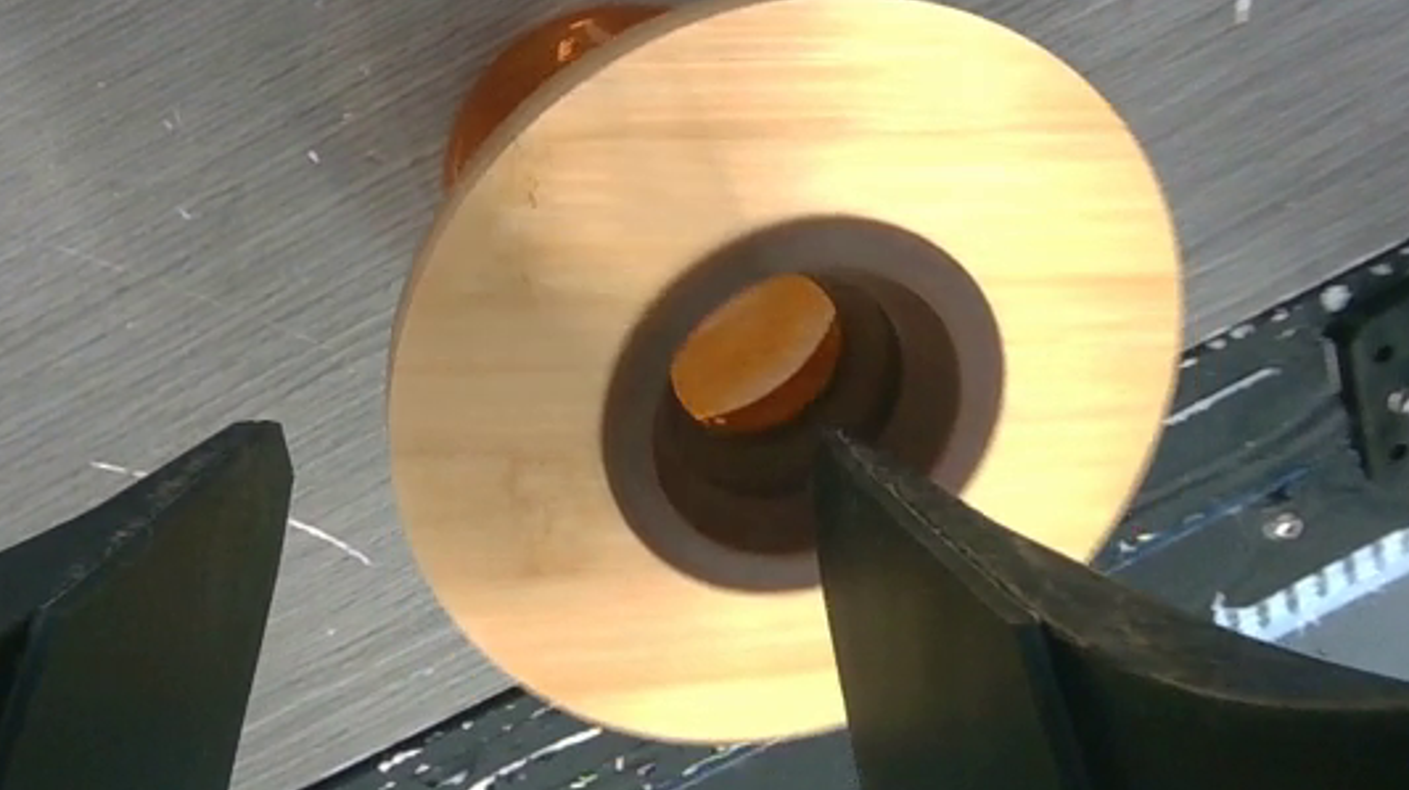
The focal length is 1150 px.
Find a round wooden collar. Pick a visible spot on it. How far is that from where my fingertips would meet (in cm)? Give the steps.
Where the fingertips would meet: pixel (541, 458), depth ≈ 14.9 cm
Round wooden collar: pixel (844, 143), depth ≈ 15.1 cm
Forward = object depth - fingertip depth = 15.1 - 14.9 = 0.2 cm
Right of the fingertips ≈ 4.0 cm
Down from the fingertips ≈ -4.1 cm
Straight-line distance = √(forward² + right² + down²) = √(0.2² + 4.0² + (-4.1)²) = 5.7 cm
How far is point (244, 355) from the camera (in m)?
0.30
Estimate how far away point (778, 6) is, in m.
0.14
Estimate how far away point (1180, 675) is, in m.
0.07
